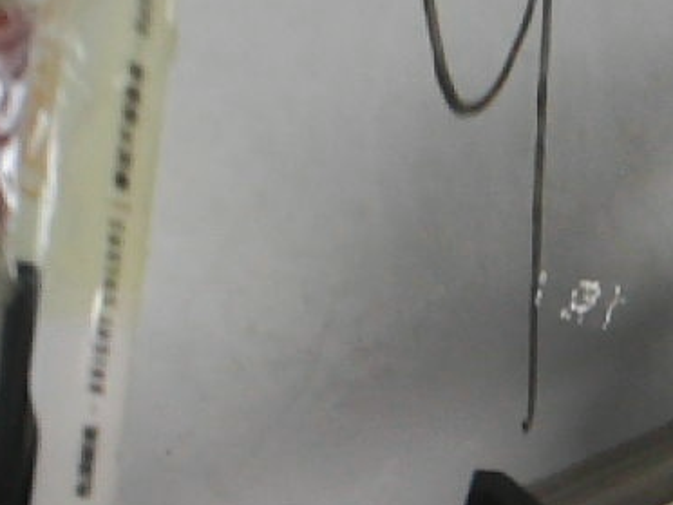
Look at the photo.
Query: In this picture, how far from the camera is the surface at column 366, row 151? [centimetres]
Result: 15.7 cm
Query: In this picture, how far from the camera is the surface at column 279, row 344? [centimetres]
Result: 15.3 cm
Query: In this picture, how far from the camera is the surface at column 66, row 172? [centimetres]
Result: 9.4 cm
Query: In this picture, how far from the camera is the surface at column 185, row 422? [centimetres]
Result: 14.4 cm
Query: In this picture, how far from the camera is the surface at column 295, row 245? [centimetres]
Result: 15.1 cm
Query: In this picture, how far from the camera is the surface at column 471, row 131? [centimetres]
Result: 17.2 cm
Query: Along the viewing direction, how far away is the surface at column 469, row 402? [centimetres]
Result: 18.9 cm
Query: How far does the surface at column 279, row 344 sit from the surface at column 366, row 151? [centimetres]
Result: 3.7 cm
